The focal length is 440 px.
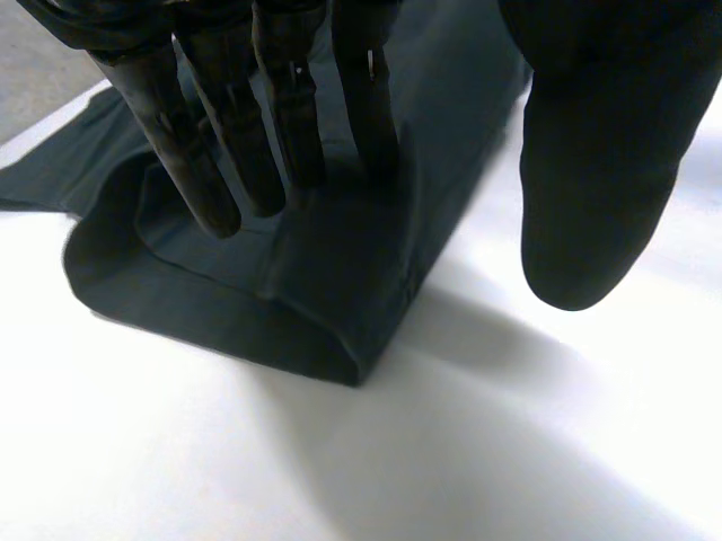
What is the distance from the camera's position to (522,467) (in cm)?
19.5

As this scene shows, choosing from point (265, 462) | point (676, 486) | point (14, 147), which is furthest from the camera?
point (14, 147)

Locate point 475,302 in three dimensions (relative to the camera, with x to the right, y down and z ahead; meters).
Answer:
(0.064, 0.016, 0.250)

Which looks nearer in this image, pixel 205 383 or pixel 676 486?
pixel 676 486

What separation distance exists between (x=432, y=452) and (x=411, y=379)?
0.125 feet

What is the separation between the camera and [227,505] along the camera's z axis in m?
0.214

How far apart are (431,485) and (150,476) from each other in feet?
0.484

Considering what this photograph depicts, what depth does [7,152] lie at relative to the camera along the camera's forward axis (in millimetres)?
605

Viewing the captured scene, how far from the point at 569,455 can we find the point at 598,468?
1.2 centimetres

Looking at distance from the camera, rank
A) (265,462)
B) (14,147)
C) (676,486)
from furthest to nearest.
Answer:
(14,147) → (265,462) → (676,486)

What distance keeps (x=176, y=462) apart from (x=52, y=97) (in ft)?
2.181

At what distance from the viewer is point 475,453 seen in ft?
0.663

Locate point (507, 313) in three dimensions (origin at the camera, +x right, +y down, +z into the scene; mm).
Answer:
(79, 22, 242)

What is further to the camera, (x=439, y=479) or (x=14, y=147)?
(x=14, y=147)

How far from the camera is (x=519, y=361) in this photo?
224mm

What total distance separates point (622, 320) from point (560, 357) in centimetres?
3.9

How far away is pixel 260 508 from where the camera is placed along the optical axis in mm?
210

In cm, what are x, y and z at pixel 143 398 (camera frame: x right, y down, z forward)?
(-13.0, 7.4, 26.2)

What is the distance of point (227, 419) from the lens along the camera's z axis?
242 mm

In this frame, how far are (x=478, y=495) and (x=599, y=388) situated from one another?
0.077 meters

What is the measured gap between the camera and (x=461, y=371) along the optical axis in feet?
0.746

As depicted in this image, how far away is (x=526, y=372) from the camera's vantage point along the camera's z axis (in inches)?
8.68

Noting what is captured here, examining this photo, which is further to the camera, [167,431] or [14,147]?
[14,147]
